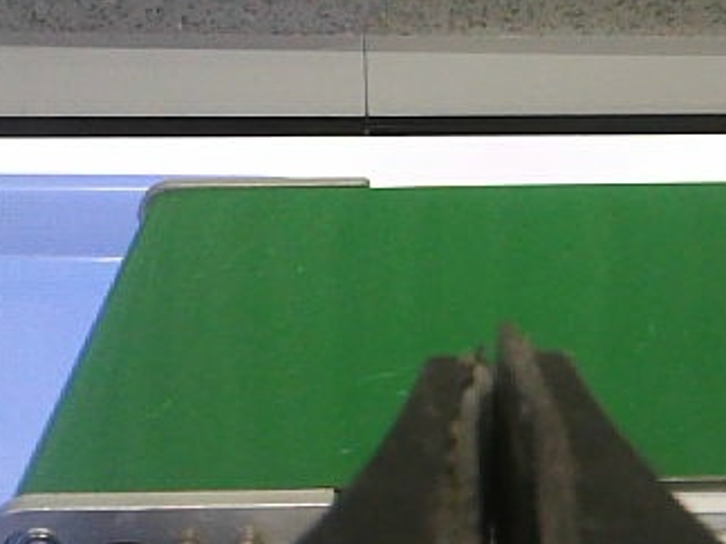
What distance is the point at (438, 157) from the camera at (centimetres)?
55.3 cm
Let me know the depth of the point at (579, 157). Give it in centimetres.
54.2 cm
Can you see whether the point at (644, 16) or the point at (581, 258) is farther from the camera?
the point at (644, 16)
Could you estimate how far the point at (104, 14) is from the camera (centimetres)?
56.2 cm
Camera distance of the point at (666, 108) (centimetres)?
58.1 cm
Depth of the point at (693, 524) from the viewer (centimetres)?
8.1 cm
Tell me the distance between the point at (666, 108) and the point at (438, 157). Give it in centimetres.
13.4 cm
